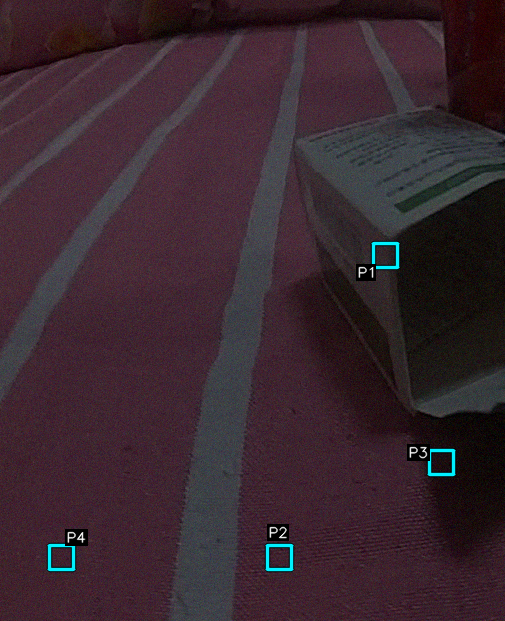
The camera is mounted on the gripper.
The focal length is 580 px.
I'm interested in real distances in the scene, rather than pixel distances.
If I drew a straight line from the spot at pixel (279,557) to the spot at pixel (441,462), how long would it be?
38 millimetres

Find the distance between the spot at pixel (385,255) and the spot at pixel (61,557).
84 millimetres

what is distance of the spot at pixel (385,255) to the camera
92 millimetres

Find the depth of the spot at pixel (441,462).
109 millimetres

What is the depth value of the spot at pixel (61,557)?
103 millimetres

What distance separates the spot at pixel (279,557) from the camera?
98 millimetres

